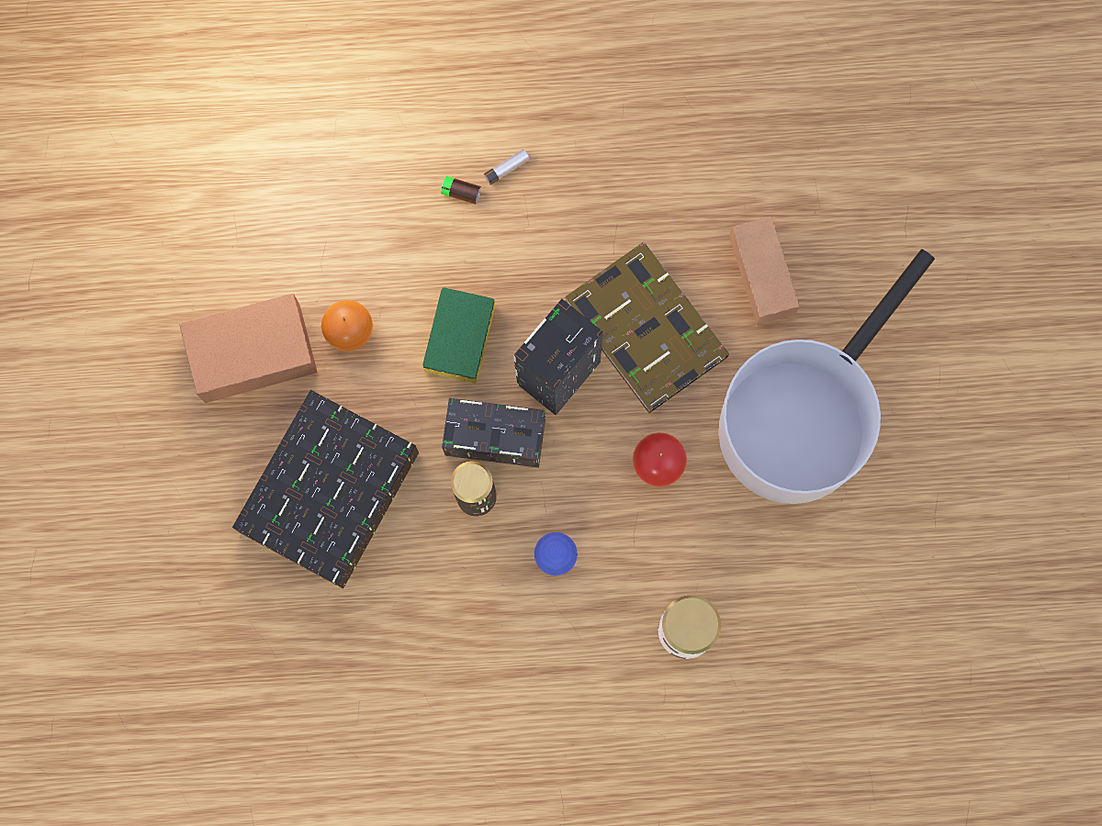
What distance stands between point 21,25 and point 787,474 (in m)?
1.236

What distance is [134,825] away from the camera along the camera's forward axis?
2.329 meters

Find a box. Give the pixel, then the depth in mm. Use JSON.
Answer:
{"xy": [248, 348], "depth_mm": 2386}

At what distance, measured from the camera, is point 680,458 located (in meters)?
2.357

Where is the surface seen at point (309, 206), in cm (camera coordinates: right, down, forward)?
(-33.2, -28.3, 248.5)

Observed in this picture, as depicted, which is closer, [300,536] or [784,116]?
[300,536]

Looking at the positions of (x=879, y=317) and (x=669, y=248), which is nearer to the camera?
(x=879, y=317)

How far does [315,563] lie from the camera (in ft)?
7.650

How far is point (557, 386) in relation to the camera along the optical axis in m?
2.263

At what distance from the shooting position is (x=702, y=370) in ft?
7.923

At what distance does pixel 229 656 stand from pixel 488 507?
39.1 cm

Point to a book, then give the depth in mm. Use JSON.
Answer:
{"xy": [647, 327], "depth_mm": 2427}

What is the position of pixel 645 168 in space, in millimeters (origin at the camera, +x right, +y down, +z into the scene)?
(130, -337, 2492)

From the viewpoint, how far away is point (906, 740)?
92.20 inches

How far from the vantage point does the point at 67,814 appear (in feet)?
7.652

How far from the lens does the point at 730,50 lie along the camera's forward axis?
8.280 feet

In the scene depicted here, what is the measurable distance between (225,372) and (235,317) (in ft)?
0.247

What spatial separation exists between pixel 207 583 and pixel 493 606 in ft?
1.245
